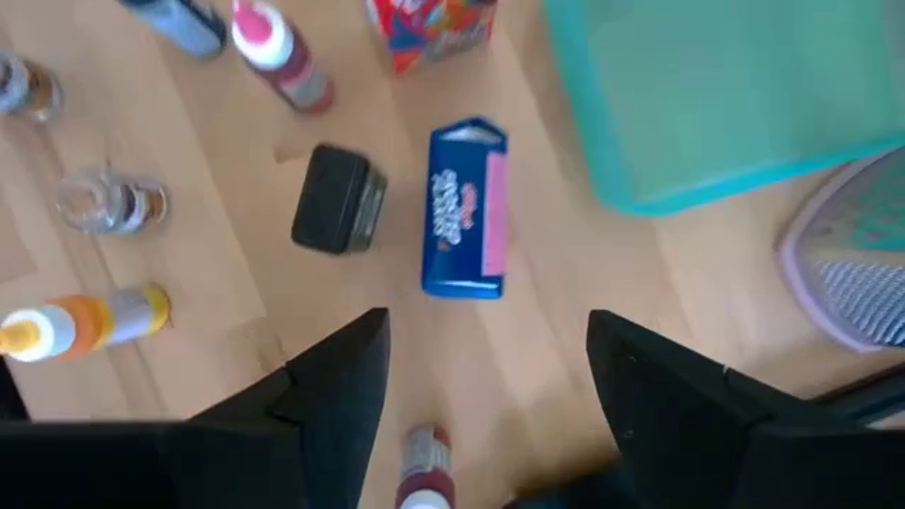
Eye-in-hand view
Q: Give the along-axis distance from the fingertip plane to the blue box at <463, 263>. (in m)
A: 0.09 meters from the fingertips.
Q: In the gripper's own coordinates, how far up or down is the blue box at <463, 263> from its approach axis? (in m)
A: Move 0.02 meters down.
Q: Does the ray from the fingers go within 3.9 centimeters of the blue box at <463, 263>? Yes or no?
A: Yes
